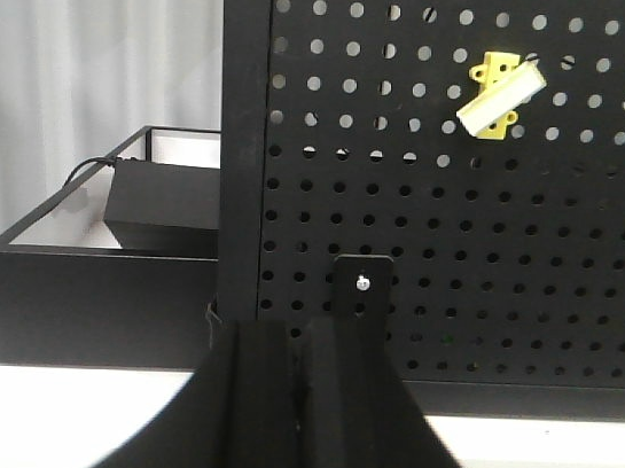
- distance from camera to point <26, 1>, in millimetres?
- It's about 894 millimetres away.
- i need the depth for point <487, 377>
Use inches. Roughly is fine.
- The depth is 12 inches.
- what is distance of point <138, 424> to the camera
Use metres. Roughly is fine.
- 0.29 metres from the camera.
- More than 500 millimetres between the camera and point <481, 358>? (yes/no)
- no
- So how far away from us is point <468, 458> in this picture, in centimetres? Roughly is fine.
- Point <468, 458> sits about 30 centimetres away.
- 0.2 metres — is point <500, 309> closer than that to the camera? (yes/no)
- no
